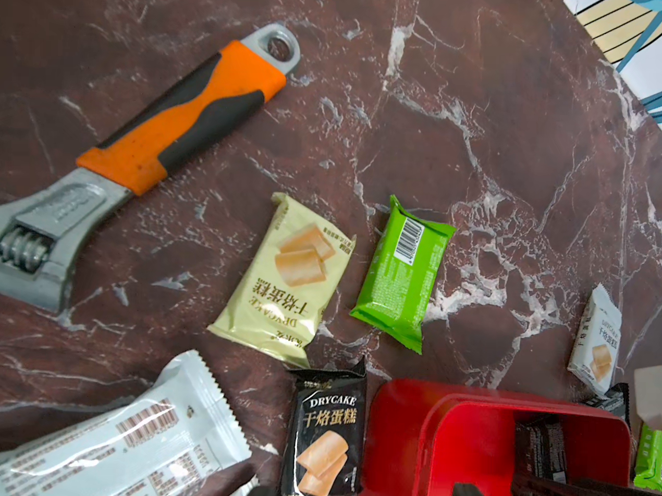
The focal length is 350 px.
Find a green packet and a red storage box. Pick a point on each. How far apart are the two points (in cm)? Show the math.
Green packet: pixel (392, 303), depth ≈ 21.0 cm
Red storage box: pixel (444, 413), depth ≈ 17.0 cm
Difference across the image ≈ 5.4 cm
Depth difference = 21.0 - 17.0 = 4.0 cm
Total distance = √(difference across the image² + depth difference²) = √(5.4² + 4.0²) = 6.7 cm
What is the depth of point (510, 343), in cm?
27.9
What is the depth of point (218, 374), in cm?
17.8
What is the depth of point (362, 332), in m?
0.22
